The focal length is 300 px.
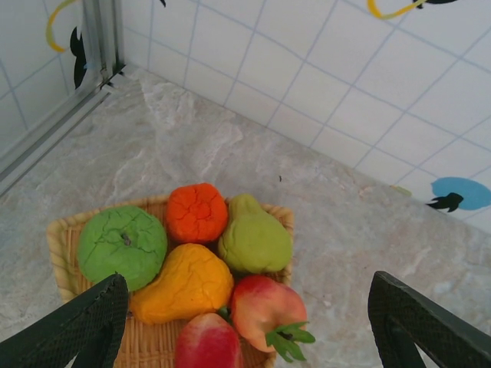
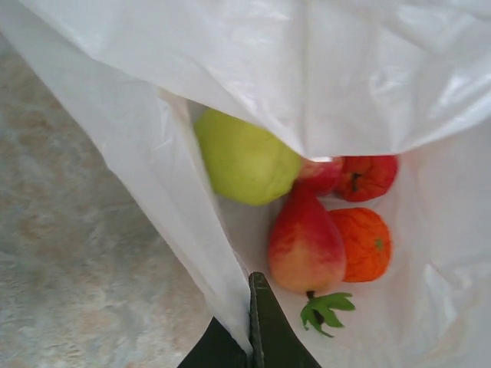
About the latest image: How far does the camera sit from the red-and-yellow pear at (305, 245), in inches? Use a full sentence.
Looking through the camera, the red-and-yellow pear at (305, 245) is about 7.1 inches away.
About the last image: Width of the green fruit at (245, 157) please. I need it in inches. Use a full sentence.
To fit around the green fruit at (245, 157), the fingers should spread 2.2 inches.
